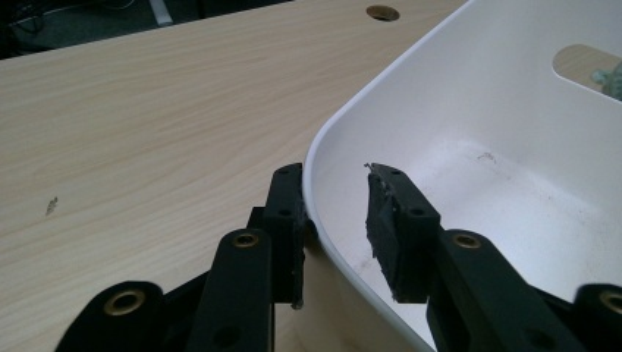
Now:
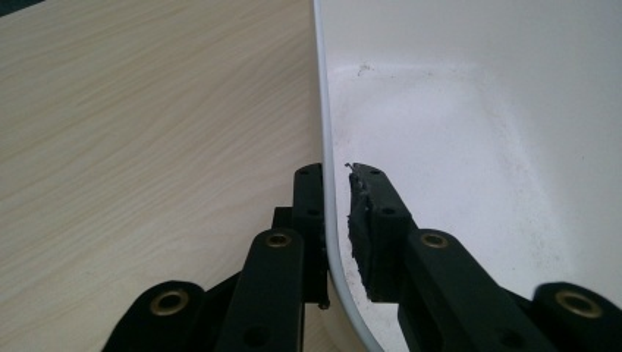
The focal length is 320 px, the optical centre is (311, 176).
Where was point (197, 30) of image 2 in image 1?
[277, 79]
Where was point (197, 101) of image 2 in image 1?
[274, 146]
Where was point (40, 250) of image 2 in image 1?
[107, 269]
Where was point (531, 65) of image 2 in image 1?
[609, 168]
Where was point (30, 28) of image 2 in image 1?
[126, 54]
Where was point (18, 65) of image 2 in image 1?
[111, 84]
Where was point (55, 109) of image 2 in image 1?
[138, 130]
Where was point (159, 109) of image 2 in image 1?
[237, 147]
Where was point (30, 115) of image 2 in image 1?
[115, 132]
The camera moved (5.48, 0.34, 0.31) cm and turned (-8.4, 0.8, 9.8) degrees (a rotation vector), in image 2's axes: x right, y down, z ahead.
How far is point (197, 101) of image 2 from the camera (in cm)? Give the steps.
In image 1: (274, 146)
Lens distortion: small
With the camera's turn undone = (274, 146) rotated by (8.4, -0.8, -9.8) degrees = (260, 105)
Disparity in x = 260 - 197 = 63 px
Pixels from centre = 260 - 311 = -51 px
Depth = (focal length * move right - pixels from centre * move ahead) / disparity = (320 * 5.48 - (-51) * 0.31) / 63 = (1753.6 - (-15.81)) / 63 = 1769.41 / 63 = 28.1 cm
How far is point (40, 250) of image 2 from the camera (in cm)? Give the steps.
In image 1: (107, 269)
Lens distortion: small
With the camera's turn undone = (107, 269) rotated by (8.4, -0.8, -9.8) degrees = (123, 253)
Disparity in x = 123 - 40 = 83 px
Pixels from centre = 123 - 311 = -188 px
Depth = (focal length * move right - pixels from centre * move ahead) / disparity = (320 * 5.48 - (-188) * 0.31) / 83 = (1753.6 - (-58.28)) / 83 = 1811.88 / 83 = 21.8 cm
